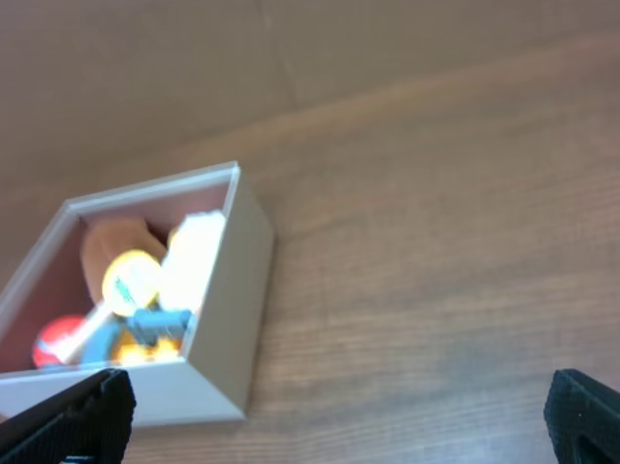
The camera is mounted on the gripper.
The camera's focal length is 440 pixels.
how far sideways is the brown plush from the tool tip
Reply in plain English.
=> Around 196 millimeters to the left.
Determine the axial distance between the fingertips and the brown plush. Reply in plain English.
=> Something like 282 millimeters.
